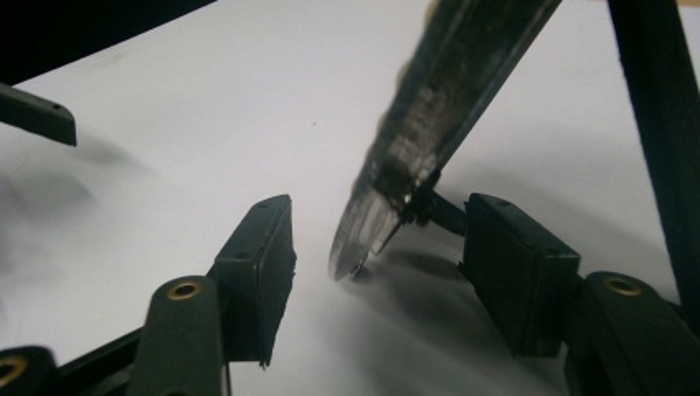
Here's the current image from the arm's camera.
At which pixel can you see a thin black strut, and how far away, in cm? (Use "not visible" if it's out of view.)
<436, 212>, 15.4 cm
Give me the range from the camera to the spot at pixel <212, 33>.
37.4 cm.
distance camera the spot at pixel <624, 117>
19.6 cm.
